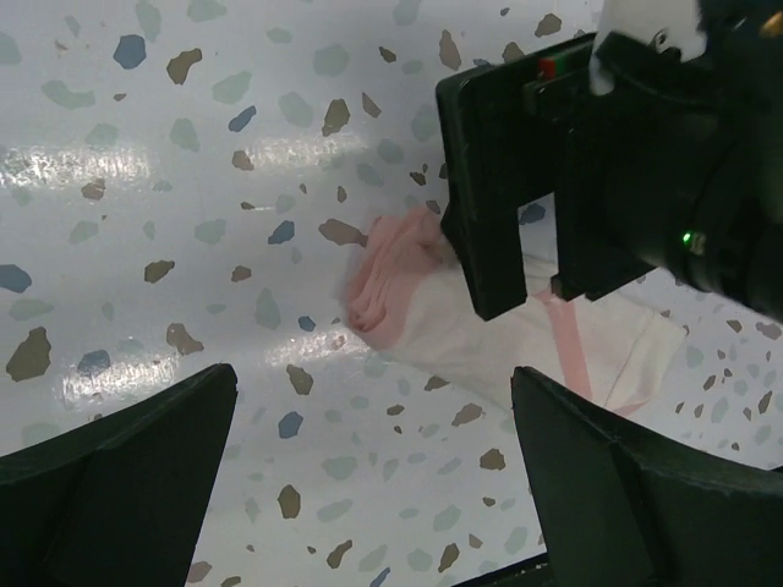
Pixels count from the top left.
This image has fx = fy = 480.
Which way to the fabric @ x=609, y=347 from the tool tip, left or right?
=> right
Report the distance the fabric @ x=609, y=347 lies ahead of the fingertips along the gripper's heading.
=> 4.3 inches
